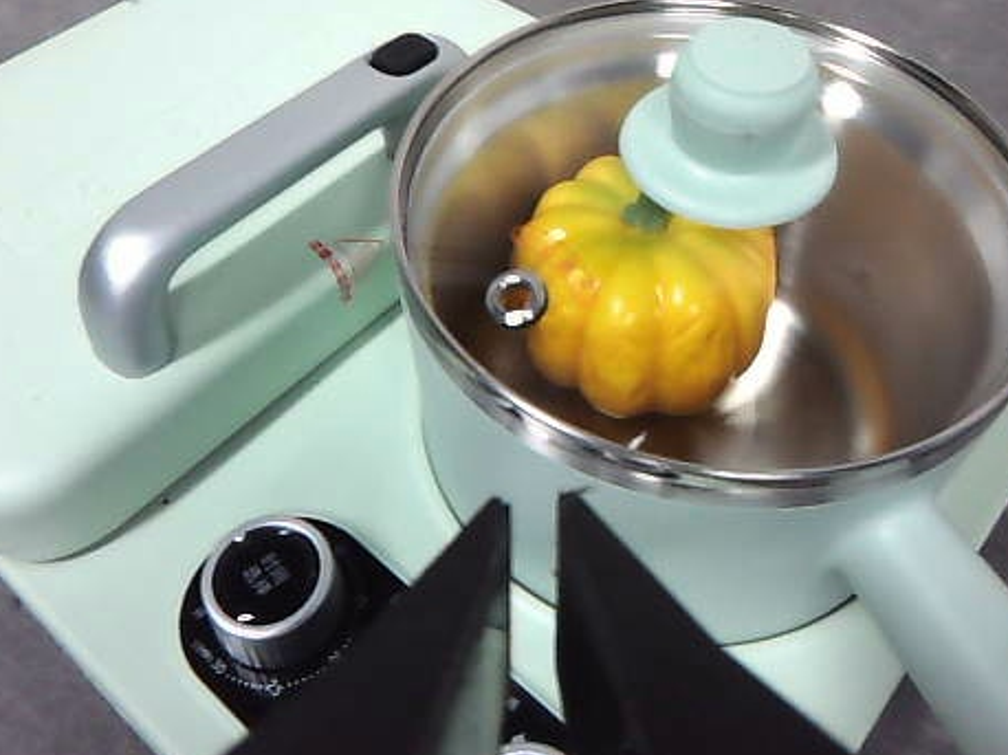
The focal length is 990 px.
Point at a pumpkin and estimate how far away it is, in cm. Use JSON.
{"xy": [652, 322], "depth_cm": 27.5}
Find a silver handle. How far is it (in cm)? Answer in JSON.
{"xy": [133, 260], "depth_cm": 25.5}
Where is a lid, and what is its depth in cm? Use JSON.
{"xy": [912, 300], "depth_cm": 27.7}
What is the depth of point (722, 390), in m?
0.296
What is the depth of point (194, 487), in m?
0.288
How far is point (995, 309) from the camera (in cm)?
24.0
